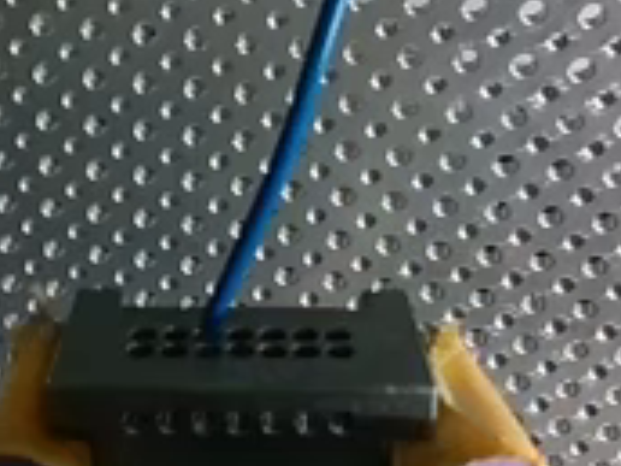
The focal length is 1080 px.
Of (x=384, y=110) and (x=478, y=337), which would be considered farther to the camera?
(x=478, y=337)

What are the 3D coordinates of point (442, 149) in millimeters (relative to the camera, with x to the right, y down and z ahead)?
(50, -32, 419)

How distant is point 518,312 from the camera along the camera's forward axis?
45.2 centimetres

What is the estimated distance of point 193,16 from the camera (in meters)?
0.401

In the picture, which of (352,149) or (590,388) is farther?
(590,388)

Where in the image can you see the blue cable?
(323, 37)

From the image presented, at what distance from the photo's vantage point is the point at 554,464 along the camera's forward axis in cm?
49.0

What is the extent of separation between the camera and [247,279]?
45.6 cm

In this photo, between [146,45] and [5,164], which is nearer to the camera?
[146,45]

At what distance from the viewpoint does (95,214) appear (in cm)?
44.9

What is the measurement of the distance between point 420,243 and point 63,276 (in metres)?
0.153

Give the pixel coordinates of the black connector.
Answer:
(243,359)

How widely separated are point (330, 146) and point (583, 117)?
94 mm

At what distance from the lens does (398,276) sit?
0.449 meters

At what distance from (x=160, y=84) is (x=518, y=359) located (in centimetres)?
18.8

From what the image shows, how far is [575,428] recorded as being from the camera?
1.569ft

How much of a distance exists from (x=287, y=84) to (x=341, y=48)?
0.025 meters

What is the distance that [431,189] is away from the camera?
428mm

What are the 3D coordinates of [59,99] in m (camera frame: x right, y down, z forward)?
(-0.099, -0.053, 0.422)
